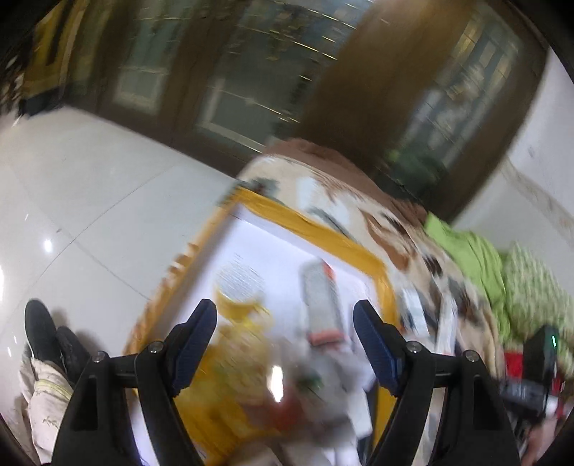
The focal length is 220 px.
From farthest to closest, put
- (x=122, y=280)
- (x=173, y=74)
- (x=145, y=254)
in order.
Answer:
(x=173, y=74) > (x=145, y=254) > (x=122, y=280)

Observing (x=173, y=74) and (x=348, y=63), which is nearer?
(x=348, y=63)

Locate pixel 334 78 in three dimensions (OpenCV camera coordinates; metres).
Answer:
(0.211, -0.700, 0.740)

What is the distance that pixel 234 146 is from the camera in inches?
41.07

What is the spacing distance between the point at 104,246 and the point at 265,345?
0.70m

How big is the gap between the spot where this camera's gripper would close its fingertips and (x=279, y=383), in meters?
0.08

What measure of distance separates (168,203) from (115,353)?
61.5cm

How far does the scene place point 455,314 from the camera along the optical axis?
0.29 meters

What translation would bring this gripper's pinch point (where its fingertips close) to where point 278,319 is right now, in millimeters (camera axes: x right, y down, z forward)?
(-6, 40, 73)

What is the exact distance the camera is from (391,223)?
18.95 inches

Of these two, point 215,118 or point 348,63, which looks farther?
point 215,118

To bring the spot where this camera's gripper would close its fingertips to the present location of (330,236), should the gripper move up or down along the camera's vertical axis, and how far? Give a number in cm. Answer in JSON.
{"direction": "up", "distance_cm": 4.2}

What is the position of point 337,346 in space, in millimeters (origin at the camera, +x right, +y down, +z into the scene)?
(47, 95, 181)

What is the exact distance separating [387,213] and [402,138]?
1.922ft

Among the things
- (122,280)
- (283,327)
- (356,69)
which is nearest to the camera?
(283,327)

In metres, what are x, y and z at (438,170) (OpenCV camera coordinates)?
(0.768, -0.355, 0.864)

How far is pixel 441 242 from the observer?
1.604 feet

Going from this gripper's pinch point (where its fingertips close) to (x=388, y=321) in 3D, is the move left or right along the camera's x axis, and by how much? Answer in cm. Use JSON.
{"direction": "right", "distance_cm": 12.2}

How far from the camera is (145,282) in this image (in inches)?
21.95

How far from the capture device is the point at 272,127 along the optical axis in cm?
94.9

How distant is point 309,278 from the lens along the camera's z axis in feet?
0.78

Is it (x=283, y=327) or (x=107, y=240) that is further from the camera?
(x=107, y=240)

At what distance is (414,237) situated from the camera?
49.7 cm

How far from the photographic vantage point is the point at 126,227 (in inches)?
25.17

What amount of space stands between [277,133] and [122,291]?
3.007 feet

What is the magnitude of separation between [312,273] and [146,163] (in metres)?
1.08

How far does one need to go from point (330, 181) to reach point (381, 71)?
0.70 m
